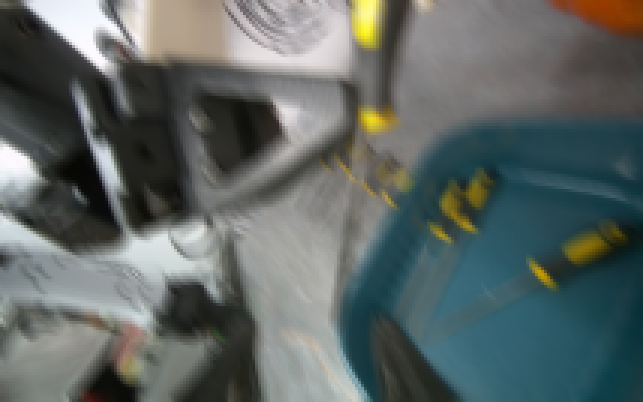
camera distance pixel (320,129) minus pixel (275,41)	-52.3 cm
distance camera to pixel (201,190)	9.9 cm
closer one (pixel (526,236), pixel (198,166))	Pixel (198,166)
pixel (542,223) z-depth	19.2 cm
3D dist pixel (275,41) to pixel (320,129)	65.0 cm
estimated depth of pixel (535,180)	20.9 cm
